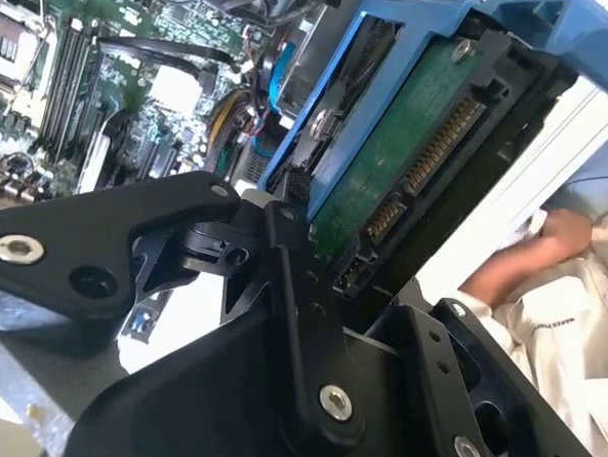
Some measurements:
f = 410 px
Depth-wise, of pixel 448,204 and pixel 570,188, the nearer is pixel 448,204.
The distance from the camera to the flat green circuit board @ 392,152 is 107 millimeters.
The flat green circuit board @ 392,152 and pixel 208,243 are 53 millimeters apart.
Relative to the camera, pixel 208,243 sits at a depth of 103 millimeters.
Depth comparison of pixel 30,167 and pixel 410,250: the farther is pixel 30,167.
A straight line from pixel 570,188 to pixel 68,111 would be 821 millimeters long.
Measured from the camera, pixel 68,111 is 412 millimeters away.
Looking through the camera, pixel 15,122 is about 427 millimeters away.
